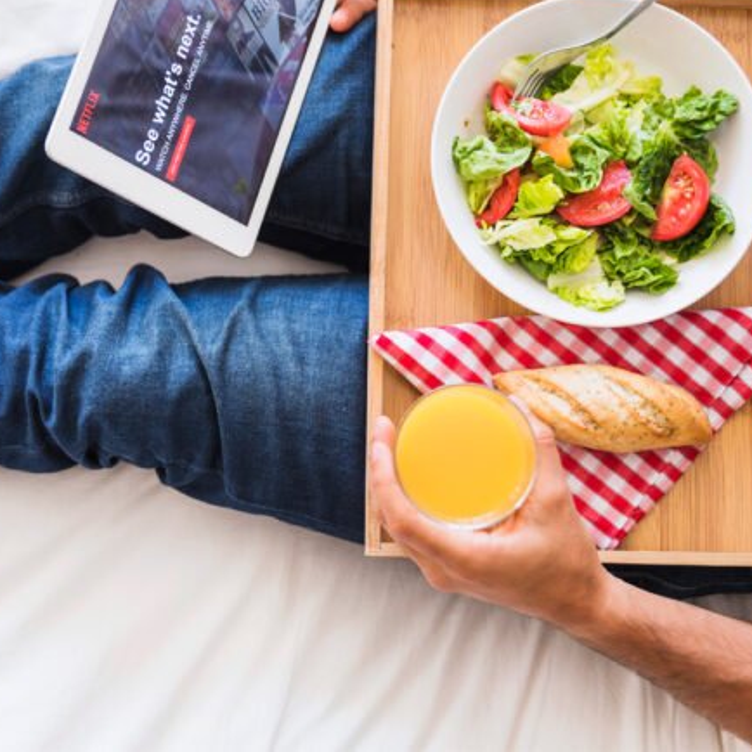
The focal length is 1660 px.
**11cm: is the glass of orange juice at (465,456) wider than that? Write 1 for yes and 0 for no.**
0

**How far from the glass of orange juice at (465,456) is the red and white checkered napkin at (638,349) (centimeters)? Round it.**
approximately 14cm

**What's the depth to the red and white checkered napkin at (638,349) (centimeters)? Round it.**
approximately 108cm

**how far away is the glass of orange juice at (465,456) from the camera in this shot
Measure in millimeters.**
approximately 1028mm

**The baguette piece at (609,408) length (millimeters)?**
approximately 141mm

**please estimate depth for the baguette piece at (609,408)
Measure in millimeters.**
approximately 1043mm

